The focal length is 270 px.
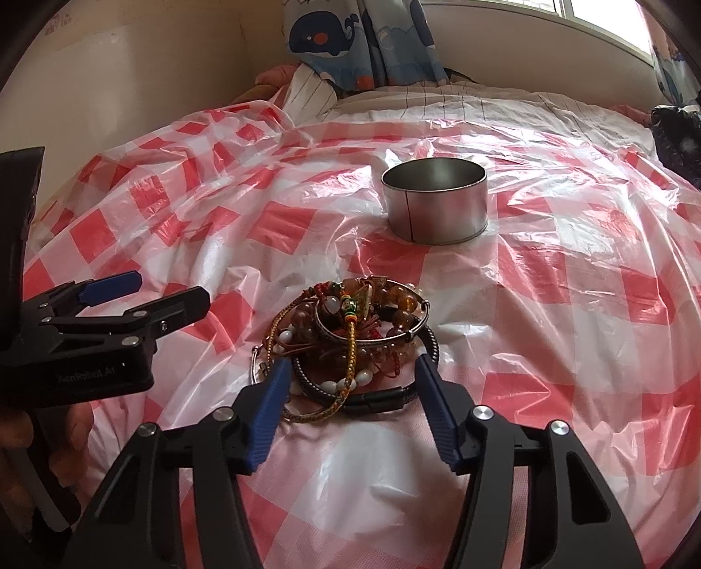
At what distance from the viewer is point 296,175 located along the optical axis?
325mm

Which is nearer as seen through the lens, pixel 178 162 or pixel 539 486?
pixel 539 486

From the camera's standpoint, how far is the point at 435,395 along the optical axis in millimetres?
88

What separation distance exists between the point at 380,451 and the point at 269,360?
0.265 feet

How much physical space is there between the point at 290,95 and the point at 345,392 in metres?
0.76

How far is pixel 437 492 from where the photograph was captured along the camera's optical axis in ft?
0.25

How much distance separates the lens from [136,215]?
0.28 metres

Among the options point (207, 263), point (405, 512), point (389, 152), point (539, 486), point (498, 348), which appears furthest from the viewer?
point (389, 152)

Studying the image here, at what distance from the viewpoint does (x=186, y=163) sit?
369 millimetres

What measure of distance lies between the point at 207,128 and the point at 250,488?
0.59m

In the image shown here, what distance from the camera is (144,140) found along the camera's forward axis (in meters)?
0.33

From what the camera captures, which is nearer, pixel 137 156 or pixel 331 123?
pixel 137 156

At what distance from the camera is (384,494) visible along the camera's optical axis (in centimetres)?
7.9

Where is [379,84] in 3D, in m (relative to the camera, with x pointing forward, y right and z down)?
(0.763, 0.100, -0.703)

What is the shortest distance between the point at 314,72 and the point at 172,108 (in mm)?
514

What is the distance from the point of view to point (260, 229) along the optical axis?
9.40 inches

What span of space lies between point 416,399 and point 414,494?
0.05 metres

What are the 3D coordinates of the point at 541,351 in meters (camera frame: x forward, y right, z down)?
(0.124, 0.109, 0.037)

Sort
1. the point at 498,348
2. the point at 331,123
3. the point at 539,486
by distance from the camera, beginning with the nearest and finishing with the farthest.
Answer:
the point at 539,486
the point at 498,348
the point at 331,123

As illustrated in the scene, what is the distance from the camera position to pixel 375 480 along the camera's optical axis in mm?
86

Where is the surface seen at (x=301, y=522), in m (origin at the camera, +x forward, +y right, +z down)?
(0.071, -0.018, 0.088)

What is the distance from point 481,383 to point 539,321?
5.5 centimetres

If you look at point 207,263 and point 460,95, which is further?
point 460,95
